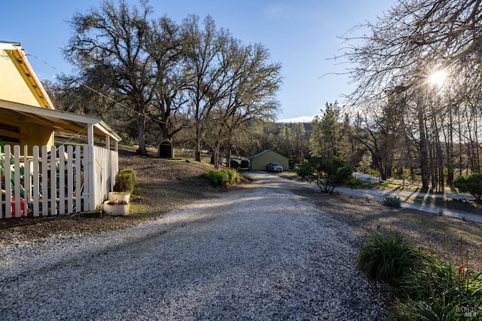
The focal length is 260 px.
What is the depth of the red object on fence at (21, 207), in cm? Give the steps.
Edge pixels: (14, 197), (14, 215)
Actual size ≈ 40.4 cm
Size in pixels = 215 - 197 = 18 px
Distance = focal length * actual size / size in pixels = 260 * 40.4 / 18 = 583.6 cm
